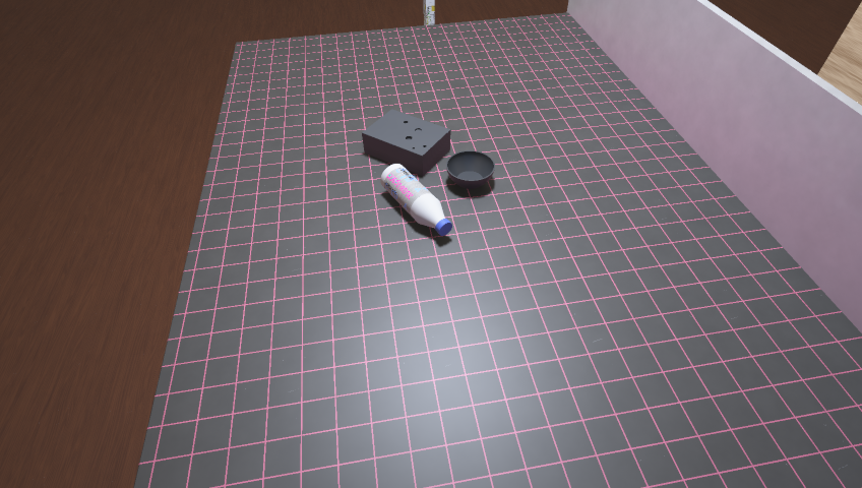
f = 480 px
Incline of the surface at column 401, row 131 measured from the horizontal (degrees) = 0
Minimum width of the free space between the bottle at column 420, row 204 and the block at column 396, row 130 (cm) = 3.5
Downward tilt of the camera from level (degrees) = 47
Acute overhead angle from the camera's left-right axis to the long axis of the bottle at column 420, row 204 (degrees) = 56
